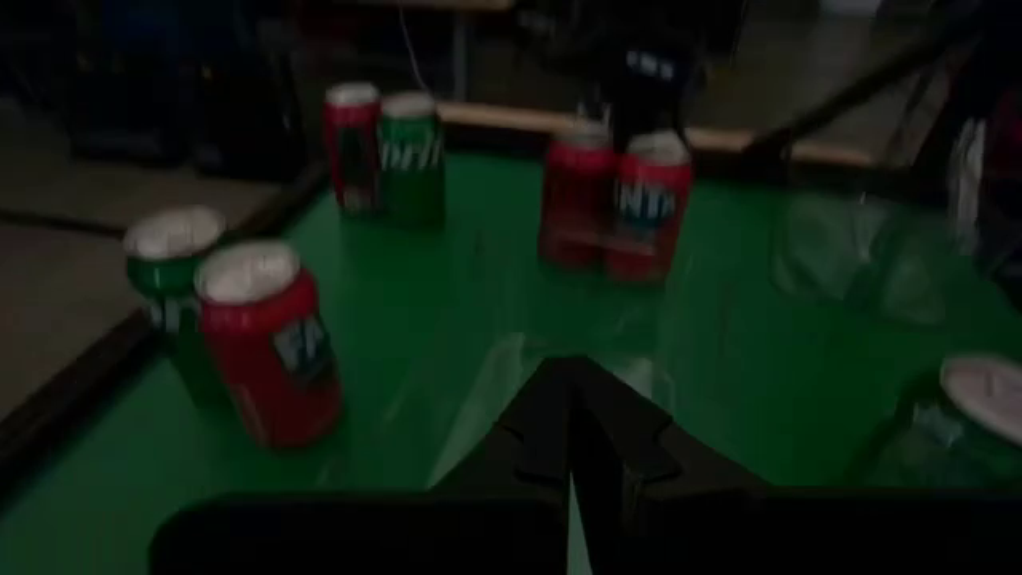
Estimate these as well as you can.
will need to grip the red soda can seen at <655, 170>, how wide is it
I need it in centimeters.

5.9 centimeters.

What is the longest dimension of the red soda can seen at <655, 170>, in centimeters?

13.4 centimeters.

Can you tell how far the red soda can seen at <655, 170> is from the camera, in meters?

0.425 meters.

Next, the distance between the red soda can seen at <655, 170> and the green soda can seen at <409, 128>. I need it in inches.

9.1 inches.

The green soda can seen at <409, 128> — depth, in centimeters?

49.1 centimeters.

